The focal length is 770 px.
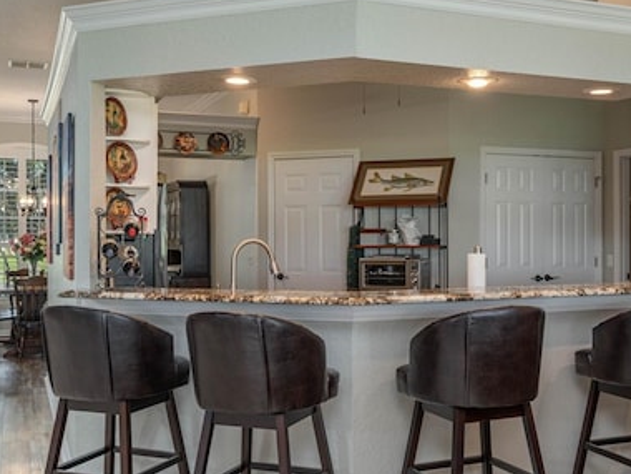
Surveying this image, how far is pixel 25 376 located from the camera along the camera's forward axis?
283 inches

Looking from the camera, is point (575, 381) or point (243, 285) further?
point (243, 285)

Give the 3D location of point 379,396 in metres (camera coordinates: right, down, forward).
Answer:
(0.27, 0.68, 3.25)

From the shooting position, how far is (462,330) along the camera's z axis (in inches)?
112

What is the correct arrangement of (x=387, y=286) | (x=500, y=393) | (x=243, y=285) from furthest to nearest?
1. (x=243, y=285)
2. (x=387, y=286)
3. (x=500, y=393)

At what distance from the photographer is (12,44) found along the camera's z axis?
249 inches

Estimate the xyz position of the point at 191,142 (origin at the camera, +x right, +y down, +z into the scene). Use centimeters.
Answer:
(-105, -81, 663)

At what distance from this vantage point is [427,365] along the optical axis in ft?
9.63

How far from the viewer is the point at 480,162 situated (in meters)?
6.40

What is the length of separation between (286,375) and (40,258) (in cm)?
711

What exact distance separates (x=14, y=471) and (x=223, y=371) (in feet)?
6.65

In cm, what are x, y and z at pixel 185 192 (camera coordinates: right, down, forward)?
(-141, -48, 843)

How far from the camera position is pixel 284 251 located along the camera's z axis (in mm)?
6955

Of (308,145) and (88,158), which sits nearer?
(88,158)

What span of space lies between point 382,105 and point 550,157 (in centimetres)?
155

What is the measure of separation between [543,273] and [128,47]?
14.0ft

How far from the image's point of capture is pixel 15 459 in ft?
14.6

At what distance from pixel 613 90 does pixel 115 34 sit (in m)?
2.51

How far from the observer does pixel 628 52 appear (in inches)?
149

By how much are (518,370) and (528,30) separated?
5.41 feet

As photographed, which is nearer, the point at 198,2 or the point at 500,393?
the point at 500,393

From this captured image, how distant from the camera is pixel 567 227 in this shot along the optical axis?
6.73m

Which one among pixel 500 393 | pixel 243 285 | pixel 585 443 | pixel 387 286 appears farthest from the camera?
pixel 243 285
